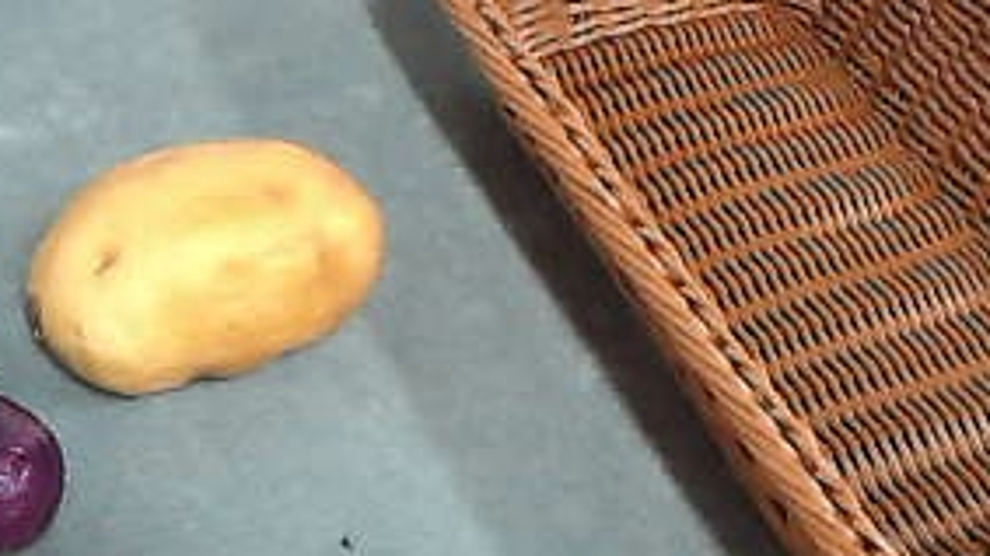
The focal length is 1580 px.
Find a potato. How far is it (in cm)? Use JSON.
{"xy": [194, 264], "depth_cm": 40.0}
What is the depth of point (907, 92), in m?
0.556
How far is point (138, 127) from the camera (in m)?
0.489
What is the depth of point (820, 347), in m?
0.488
